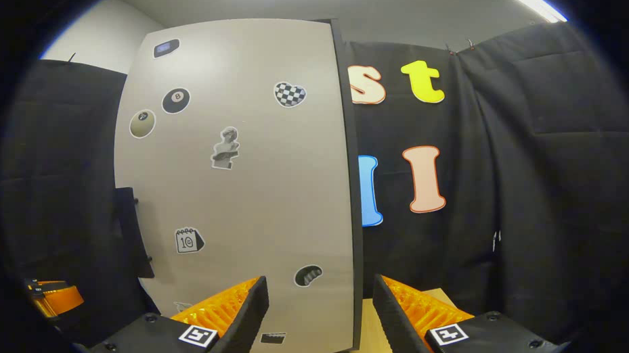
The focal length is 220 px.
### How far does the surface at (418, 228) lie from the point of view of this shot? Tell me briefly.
From the viewpoint of this photo, the surface at (418, 228) is 74.6cm away.

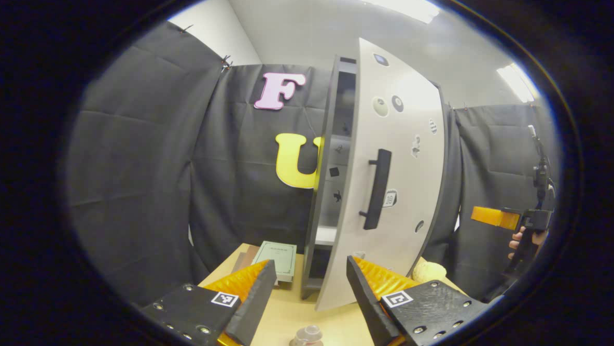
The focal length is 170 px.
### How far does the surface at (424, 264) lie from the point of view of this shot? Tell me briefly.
From the viewpoint of this photo, the surface at (424, 264) is 55.5cm away.

